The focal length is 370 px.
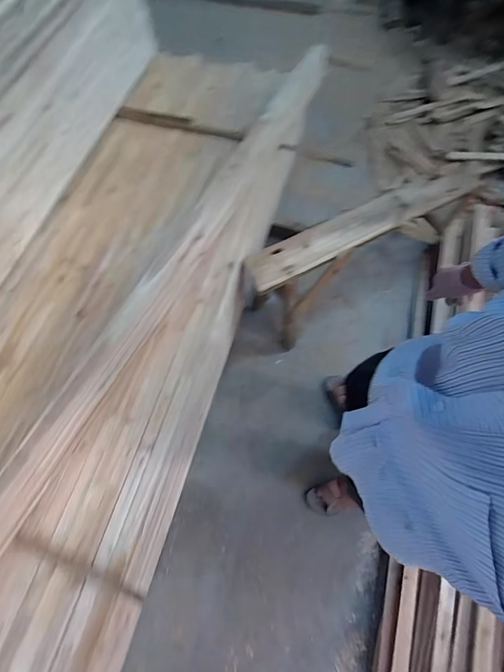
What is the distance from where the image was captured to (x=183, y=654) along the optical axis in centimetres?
114.6

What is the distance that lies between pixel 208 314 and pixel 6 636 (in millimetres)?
943

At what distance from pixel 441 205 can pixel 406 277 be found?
1.351 feet

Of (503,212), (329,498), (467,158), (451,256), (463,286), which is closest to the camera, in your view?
(463,286)

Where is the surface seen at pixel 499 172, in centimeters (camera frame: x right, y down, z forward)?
(123.3, -81.5, 178.9)

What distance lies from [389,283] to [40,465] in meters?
1.541

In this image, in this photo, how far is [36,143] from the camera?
125.5 cm

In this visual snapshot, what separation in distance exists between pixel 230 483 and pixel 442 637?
746mm

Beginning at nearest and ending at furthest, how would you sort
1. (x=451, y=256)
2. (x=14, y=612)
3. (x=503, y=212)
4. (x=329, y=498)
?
(x=14, y=612), (x=329, y=498), (x=451, y=256), (x=503, y=212)

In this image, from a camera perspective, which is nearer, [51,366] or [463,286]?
[463,286]

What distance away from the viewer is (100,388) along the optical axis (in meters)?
1.014

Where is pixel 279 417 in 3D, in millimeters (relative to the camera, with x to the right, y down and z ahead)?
(106, 310, 1400)

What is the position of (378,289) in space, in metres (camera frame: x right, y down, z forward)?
(0.599, -0.220, 1.722)

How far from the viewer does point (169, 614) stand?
116.8 cm

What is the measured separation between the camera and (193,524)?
1.241 m

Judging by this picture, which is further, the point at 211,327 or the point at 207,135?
the point at 207,135

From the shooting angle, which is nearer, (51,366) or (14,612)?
(14,612)

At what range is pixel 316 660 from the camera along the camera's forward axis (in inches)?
45.39

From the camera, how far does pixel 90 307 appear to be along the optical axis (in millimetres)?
1174

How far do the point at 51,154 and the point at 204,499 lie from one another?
4.428ft

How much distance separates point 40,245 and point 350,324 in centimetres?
128.3

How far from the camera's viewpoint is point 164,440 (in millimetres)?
1060

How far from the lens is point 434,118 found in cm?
199.6
